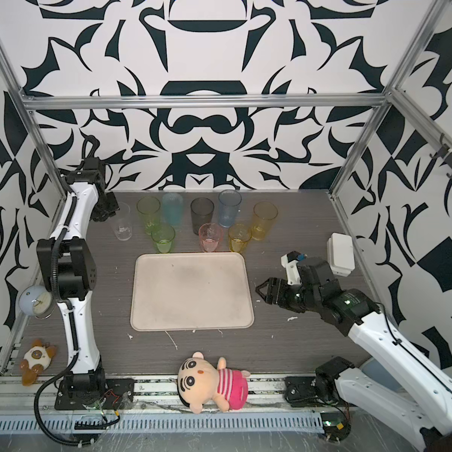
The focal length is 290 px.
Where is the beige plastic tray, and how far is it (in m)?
(190, 290), 0.941 m
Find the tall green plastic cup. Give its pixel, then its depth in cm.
(149, 208), 100.1 cm
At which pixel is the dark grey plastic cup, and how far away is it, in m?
(202, 208), 1.015 m
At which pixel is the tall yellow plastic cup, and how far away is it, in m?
(264, 212), 0.991 m
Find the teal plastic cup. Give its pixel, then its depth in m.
(172, 203), 1.103 m
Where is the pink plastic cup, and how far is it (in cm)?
(211, 235), 106.0 cm
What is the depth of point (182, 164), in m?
1.182
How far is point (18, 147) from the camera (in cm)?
97.8
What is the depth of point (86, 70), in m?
0.894
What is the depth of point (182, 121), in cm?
103.7
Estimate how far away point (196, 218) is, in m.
1.028
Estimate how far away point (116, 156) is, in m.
1.145
